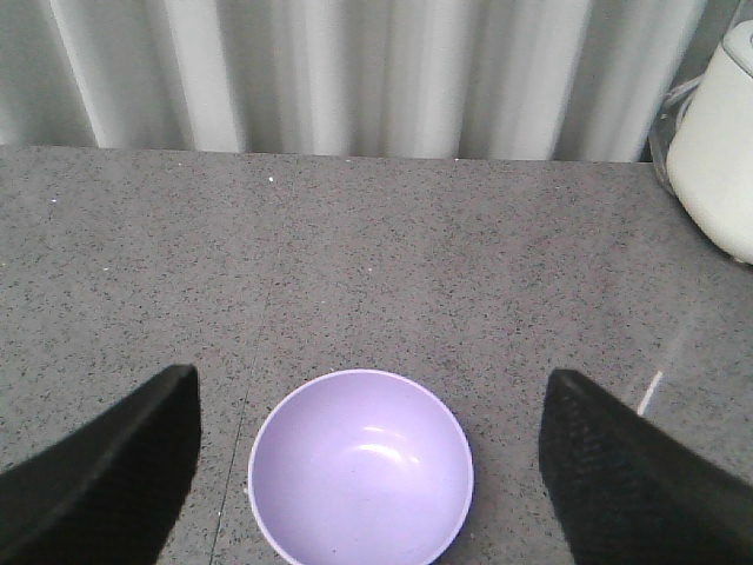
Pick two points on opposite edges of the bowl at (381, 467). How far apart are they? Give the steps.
Real size: about 13.3 cm
Opposite edges: (248, 467), (472, 467)
Size in pixels = 472 - 248 = 224 px
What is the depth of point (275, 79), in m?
0.666
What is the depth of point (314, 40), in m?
0.608
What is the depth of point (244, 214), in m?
0.615
